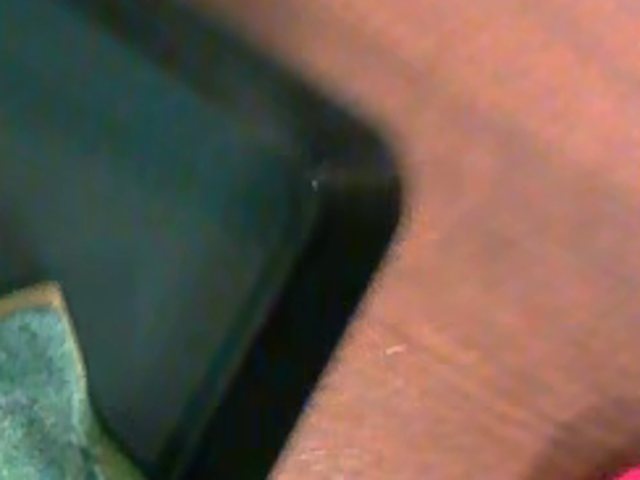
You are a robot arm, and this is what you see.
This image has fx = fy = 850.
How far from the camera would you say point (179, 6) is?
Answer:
roughly 9.5 inches
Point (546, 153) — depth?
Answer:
roughly 13.3 inches
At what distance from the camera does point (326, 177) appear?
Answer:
roughly 11.4 inches
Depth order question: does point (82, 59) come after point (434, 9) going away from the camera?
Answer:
no
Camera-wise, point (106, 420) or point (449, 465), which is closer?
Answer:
point (106, 420)
